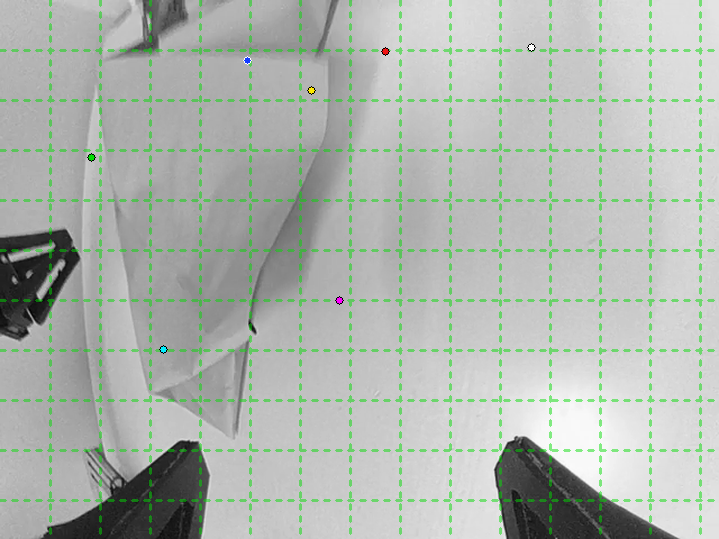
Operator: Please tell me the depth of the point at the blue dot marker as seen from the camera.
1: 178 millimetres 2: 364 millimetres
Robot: 1: 178 millimetres
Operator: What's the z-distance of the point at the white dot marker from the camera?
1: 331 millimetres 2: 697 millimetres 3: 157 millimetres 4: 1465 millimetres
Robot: 3: 157 millimetres
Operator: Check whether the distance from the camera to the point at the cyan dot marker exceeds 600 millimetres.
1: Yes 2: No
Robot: 2: No
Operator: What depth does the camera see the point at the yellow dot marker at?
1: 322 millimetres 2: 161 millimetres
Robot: 2: 161 millimetres
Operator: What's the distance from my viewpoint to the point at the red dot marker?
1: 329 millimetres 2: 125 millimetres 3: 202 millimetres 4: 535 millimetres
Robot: 3: 202 millimetres
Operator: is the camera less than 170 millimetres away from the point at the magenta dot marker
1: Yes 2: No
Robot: 2: No
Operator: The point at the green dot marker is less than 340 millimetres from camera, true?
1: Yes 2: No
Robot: 2: No
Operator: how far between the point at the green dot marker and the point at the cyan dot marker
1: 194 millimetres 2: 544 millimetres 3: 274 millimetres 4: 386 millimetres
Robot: 4: 386 millimetres
